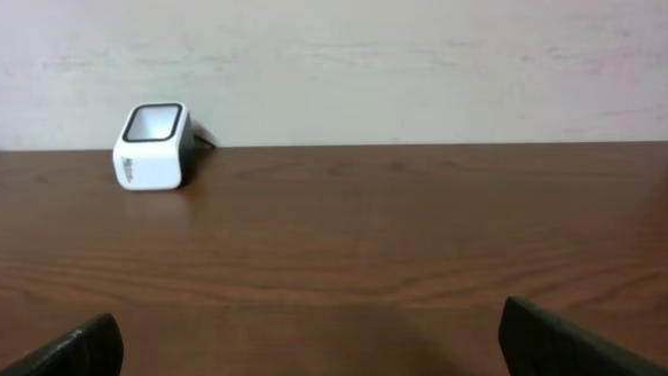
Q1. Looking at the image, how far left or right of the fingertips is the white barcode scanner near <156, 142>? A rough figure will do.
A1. 19 cm to the left

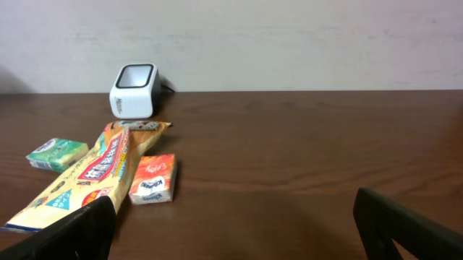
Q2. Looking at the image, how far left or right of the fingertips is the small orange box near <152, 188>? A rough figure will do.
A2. 10 cm to the left

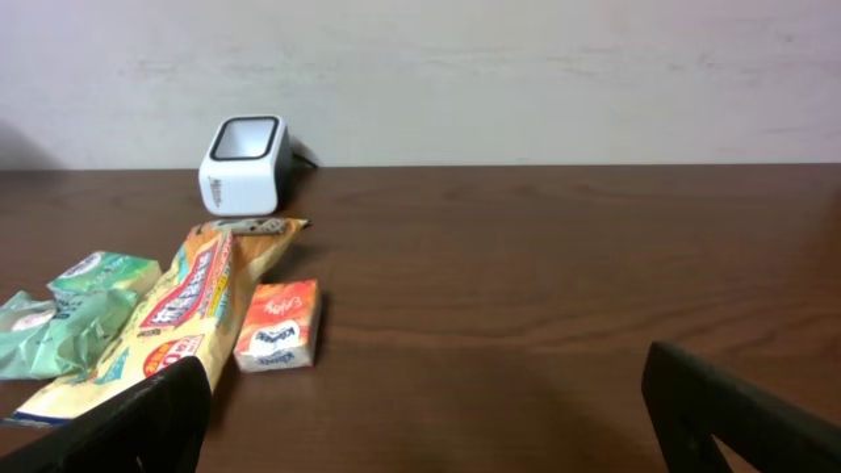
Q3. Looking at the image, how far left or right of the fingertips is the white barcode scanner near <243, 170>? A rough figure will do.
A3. 20 cm to the left

